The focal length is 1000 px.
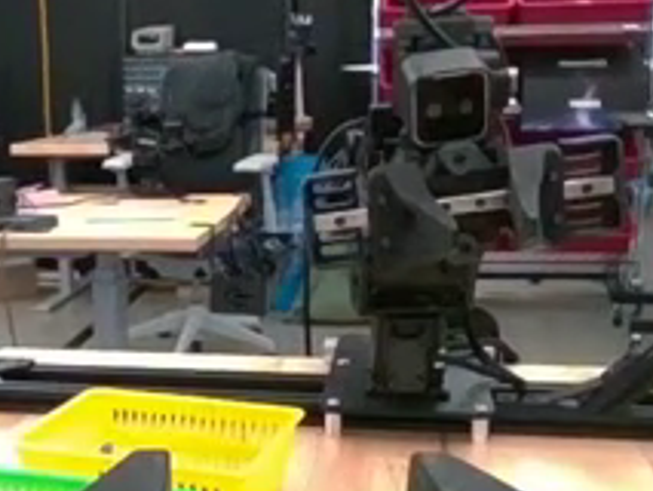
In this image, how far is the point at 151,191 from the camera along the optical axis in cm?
285.8

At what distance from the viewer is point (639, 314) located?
13.400 ft

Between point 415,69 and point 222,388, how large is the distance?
0.329m

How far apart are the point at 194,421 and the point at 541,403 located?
26.7 centimetres

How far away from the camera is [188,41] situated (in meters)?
4.685

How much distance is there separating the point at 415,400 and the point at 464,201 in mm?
201

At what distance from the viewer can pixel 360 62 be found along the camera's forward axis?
4611 millimetres

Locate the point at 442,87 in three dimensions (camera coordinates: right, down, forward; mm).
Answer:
(65, -90, 596)

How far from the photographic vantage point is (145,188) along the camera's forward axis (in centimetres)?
303.4

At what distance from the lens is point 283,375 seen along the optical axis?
31.79 inches

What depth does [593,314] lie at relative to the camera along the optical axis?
424.4 centimetres

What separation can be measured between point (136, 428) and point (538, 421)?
0.295 metres

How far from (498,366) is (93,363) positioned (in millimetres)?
343

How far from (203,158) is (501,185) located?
258.9 cm

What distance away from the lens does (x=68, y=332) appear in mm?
3303

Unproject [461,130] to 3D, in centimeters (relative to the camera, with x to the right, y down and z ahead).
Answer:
(7.6, -6.5, 59.8)

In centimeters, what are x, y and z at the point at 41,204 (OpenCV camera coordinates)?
(-68.5, -9.9, 233.3)

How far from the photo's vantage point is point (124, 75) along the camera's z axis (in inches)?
181.02
